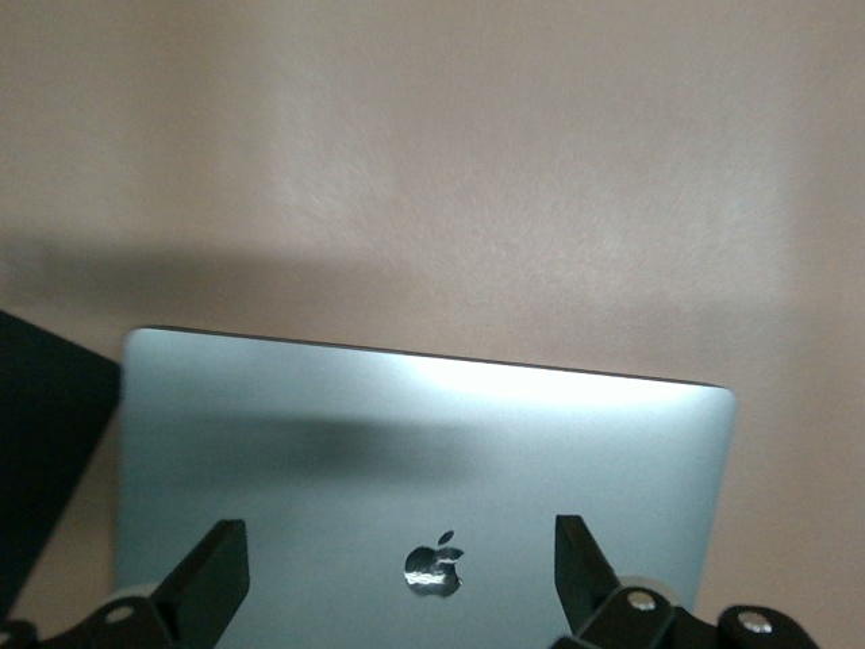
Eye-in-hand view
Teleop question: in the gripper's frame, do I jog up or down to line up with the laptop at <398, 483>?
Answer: It's down in the gripper's frame.
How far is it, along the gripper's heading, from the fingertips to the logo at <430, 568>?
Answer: 98 mm or so.
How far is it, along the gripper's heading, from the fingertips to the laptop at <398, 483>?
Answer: 93 mm or so.
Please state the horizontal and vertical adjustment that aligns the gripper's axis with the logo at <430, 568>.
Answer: Go 7 mm right and 69 mm down.
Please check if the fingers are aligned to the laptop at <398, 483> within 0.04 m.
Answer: yes
